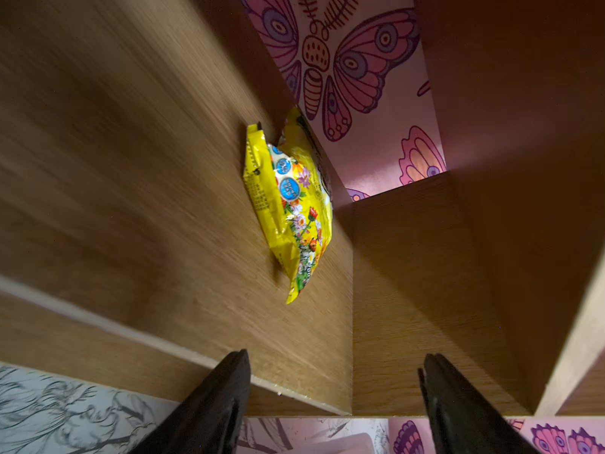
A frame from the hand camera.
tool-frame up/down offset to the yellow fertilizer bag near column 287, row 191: Up: 3 centimeters.
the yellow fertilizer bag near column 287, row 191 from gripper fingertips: 11 centimeters.
